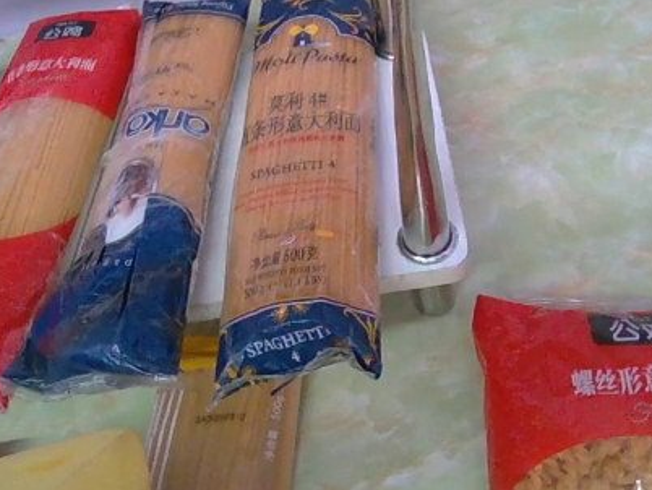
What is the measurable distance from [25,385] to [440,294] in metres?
0.211

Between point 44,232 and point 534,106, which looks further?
point 534,106

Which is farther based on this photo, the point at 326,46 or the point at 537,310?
the point at 326,46

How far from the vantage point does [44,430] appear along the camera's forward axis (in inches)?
15.47

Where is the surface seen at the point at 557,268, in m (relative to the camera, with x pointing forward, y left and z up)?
(0.375, -0.142, -0.015)

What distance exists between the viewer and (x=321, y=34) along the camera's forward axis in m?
0.393

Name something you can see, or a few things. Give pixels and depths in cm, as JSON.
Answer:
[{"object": "red bag", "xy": [630, 416], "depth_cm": 27.8}]

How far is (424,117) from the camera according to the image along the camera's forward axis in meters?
0.243

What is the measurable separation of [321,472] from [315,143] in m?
0.174

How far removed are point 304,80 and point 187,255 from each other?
124 millimetres

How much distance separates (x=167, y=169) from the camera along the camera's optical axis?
1.157 ft

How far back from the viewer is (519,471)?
28.3 centimetres

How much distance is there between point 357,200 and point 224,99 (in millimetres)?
126

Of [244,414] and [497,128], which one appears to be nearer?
[244,414]

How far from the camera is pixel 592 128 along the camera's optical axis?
1.400 ft

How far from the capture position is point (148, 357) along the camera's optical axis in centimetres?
29.4

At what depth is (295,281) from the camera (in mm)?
292

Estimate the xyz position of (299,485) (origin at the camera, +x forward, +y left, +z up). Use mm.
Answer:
(341, 13, -125)
